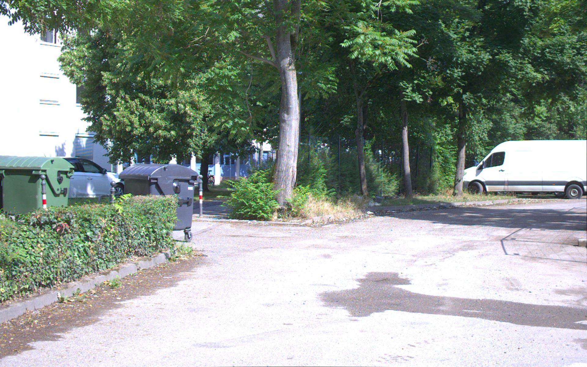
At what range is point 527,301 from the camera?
1331 cm

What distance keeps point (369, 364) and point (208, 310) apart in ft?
10.6

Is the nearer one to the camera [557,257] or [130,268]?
[130,268]

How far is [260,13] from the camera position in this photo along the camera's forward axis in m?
26.5

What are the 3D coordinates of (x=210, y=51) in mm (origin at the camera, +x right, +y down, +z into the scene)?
(-2079, -3256, 26839)

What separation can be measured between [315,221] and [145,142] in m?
16.8

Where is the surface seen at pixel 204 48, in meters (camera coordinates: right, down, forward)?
(-2.18, -3.28, 26.30)

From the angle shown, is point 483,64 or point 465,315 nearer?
point 465,315

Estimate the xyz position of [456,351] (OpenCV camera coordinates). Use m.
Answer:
(1.52, 1.57, 9.62)

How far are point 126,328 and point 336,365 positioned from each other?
8.00 ft

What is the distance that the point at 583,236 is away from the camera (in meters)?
24.6

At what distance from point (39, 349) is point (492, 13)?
91.8 feet

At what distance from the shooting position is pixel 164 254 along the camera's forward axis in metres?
15.5

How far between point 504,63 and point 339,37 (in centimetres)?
876

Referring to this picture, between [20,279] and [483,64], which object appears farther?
[483,64]

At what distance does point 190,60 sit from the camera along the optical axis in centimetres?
2524

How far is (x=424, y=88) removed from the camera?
34098mm

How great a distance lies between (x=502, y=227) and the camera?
27.1 m

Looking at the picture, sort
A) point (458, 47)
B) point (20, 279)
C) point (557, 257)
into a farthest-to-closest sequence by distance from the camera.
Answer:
point (458, 47) → point (557, 257) → point (20, 279)

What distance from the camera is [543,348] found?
32.4 ft

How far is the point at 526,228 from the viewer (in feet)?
89.2

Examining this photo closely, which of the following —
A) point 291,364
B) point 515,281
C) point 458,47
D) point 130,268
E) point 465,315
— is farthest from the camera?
point 458,47

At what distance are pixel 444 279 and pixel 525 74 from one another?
22.8 m
